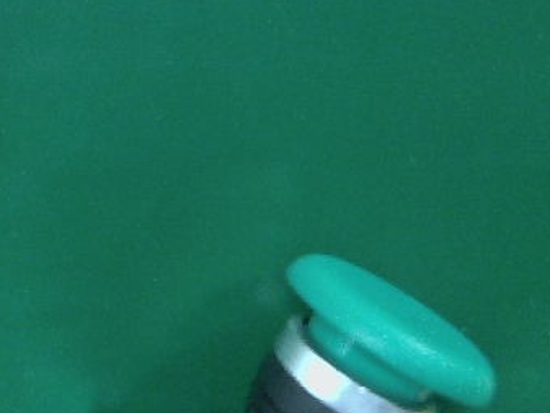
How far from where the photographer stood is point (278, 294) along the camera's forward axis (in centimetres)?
14.5

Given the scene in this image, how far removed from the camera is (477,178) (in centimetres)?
14.6

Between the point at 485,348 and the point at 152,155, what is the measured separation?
0.242 ft

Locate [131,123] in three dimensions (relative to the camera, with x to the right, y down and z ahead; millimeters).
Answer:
(-26, -15, 136)

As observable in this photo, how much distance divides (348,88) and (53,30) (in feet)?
0.179

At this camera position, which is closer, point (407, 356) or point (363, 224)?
point (407, 356)

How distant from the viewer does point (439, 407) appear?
153 millimetres

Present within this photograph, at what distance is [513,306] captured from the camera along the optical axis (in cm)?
15.1

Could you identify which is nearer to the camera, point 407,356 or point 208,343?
point 407,356

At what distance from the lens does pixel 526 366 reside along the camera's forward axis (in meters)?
0.153

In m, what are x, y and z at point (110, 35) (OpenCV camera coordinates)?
(-0.029, -0.031, 0.133)

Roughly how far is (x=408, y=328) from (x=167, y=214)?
0.156ft

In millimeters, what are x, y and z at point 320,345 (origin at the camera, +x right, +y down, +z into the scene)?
(7, 22, 121)

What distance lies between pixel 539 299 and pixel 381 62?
0.180ft

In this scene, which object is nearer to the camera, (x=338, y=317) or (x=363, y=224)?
(x=338, y=317)

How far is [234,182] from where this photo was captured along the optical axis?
0.140 meters

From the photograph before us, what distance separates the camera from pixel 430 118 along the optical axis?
143mm

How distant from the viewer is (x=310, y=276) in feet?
0.439

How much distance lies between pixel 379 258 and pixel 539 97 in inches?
1.64

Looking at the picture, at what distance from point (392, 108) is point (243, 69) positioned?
2.8 cm

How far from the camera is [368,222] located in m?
0.145
